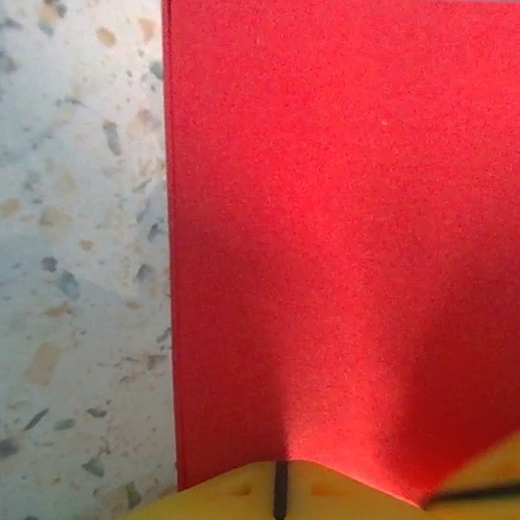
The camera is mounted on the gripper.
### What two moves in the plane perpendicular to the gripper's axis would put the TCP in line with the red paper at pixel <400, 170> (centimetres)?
Right 2.0 centimetres, up 5.3 centimetres.

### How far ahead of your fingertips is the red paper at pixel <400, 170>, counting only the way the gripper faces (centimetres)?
2.0 centimetres.

